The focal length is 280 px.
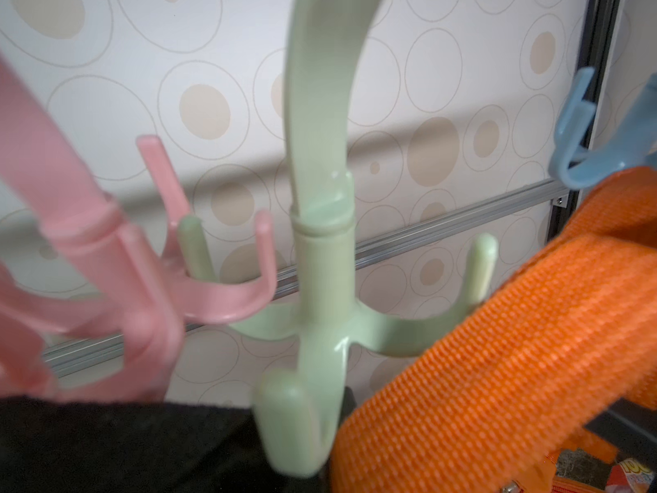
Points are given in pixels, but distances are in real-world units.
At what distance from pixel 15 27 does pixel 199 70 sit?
0.160 metres

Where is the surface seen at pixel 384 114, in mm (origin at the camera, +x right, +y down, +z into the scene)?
(84, -186, 414)

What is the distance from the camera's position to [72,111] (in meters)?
0.300

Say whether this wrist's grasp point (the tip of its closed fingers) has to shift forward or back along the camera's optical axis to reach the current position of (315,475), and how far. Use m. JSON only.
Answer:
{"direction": "back", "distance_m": 0.036}

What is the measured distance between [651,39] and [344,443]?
0.723 m

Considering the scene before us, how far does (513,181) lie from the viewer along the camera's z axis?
1.801 feet

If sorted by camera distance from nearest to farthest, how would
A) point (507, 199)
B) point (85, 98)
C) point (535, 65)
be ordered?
1. point (85, 98)
2. point (535, 65)
3. point (507, 199)

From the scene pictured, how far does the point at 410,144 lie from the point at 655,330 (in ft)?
1.412

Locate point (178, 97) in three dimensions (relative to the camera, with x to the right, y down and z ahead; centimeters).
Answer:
(-17.7, -16.4, 32.6)

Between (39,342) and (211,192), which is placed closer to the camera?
(39,342)

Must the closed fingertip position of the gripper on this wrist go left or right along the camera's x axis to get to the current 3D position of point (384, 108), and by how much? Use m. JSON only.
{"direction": "right", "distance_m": 0.083}

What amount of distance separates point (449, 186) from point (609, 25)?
1.180 ft

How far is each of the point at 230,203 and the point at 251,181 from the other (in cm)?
4.1

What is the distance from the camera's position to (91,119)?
0.307 meters

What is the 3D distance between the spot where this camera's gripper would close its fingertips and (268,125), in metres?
0.348

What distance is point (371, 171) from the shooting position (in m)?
0.440

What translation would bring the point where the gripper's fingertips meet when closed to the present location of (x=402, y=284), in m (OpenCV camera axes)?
(0.146, 0.020, 0.450)

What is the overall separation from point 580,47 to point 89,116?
30.20 inches

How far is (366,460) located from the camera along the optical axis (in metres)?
0.063

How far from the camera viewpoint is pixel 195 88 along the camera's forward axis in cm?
32.8

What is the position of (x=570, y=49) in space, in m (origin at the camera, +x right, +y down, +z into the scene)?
(0.429, -0.327, 0.483)

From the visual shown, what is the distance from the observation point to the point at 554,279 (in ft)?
0.222

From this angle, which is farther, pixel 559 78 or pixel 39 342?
pixel 559 78

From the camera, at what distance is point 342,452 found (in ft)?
0.214

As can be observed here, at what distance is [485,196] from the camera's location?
54.0 cm

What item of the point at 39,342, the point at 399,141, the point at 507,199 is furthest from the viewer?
the point at 507,199
